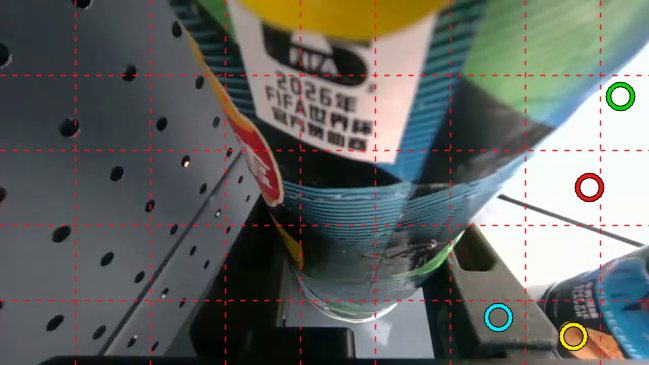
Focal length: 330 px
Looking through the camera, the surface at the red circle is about 23.7 centimeters away.
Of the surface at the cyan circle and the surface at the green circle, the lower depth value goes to the surface at the cyan circle.
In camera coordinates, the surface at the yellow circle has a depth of 17.3 centimeters.
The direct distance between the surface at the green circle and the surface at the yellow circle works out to 23.3 centimeters.
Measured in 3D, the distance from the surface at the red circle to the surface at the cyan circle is 23.0 centimeters.
